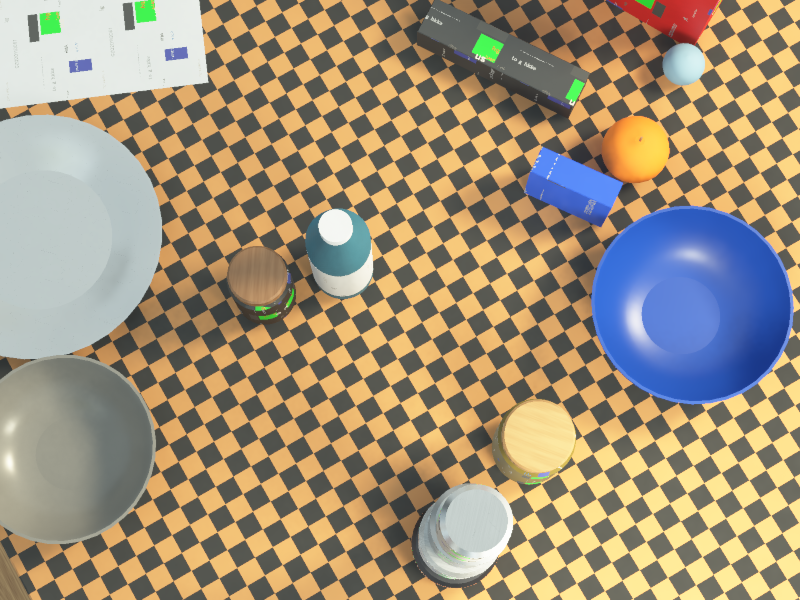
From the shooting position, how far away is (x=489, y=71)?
61.06 inches

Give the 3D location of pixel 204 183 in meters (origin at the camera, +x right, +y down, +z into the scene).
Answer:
(-0.200, -0.119, 1.556)

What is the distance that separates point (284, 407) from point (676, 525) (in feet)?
1.320

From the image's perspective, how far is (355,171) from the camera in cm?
155.8

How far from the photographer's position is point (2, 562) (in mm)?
2173

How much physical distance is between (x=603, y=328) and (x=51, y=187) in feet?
1.889

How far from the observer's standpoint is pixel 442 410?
4.957 ft

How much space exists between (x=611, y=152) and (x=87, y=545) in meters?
0.644

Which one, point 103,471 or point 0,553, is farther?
point 0,553

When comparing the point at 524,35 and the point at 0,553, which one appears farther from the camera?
the point at 0,553

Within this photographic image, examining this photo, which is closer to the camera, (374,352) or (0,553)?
(374,352)

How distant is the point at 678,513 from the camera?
149.1 cm

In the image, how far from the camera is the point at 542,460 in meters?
1.382

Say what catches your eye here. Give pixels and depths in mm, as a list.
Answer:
- bottle (340, 253): 1383 mm
- box (502, 58): 1539 mm

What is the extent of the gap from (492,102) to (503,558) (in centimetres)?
46.5

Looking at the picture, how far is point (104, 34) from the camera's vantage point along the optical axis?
158.6cm

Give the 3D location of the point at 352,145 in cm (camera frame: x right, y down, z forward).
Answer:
(-4.9, -15.9, 156.3)

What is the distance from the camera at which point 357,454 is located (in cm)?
150.3
